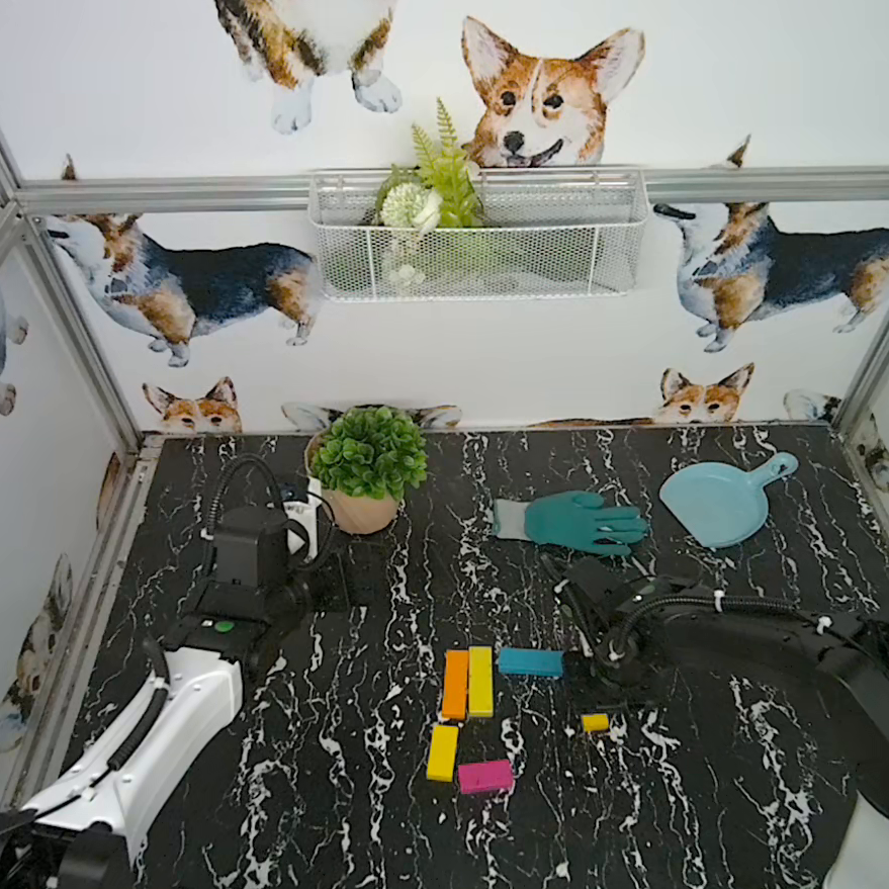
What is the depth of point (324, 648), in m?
0.990
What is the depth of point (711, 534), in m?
1.103
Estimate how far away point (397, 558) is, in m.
1.086
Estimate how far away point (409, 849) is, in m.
0.831
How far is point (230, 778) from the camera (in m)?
0.884
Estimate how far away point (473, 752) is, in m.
0.901
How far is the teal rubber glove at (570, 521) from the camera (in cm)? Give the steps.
Physical size ~ 22.9 cm
Endpoints: (492, 515), (649, 527)
Size in the image = sqrt((649 - 492)**2 + (527 - 515)**2) = 157 px
Focal length ~ 760 px
Distance from the camera = focal length * physical size / size in the image = 760 * 22.9 / 157 = 110.9 cm
